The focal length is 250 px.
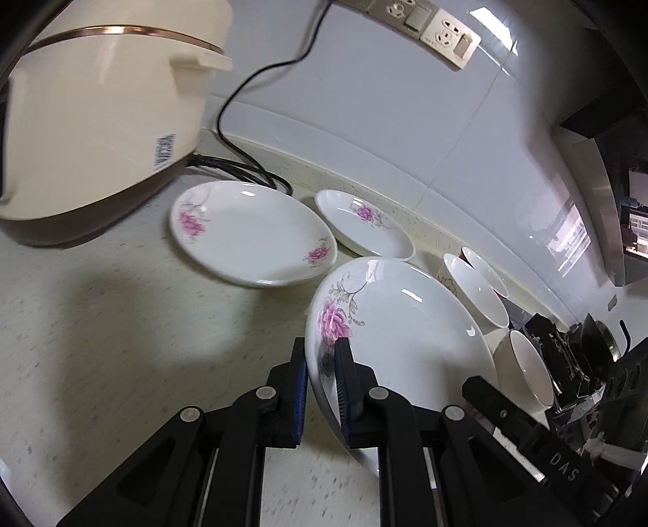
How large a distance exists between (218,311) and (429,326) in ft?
0.498

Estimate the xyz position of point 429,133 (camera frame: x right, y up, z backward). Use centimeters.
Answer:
(17.0, 22.4, -31.2)

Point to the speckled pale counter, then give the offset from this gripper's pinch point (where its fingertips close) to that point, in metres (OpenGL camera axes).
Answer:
(121,324), offset (-0.117, 0.008, 0.020)

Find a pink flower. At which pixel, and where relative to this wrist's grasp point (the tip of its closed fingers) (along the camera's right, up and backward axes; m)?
(334, 322), offset (0.008, 0.010, -0.006)

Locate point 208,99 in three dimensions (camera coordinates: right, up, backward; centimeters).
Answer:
(-16.3, 26.1, -26.7)

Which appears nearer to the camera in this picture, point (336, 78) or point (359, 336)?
point (359, 336)

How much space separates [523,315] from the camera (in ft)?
1.441

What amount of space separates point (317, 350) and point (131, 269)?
14.0 centimetres

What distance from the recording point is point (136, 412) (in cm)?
8.4

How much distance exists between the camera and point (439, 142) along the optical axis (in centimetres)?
32.0

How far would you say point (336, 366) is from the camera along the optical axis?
0.325ft

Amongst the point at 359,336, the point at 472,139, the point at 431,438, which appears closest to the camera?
the point at 431,438

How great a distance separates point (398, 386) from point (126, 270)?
0.198m

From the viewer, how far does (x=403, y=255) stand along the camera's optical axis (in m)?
0.303

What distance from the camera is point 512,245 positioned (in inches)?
17.29

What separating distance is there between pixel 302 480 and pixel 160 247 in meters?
0.185

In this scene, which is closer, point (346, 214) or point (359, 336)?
point (359, 336)

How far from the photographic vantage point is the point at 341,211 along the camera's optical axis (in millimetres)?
345

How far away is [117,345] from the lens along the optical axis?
101 mm

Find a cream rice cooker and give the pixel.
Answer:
[101,121]
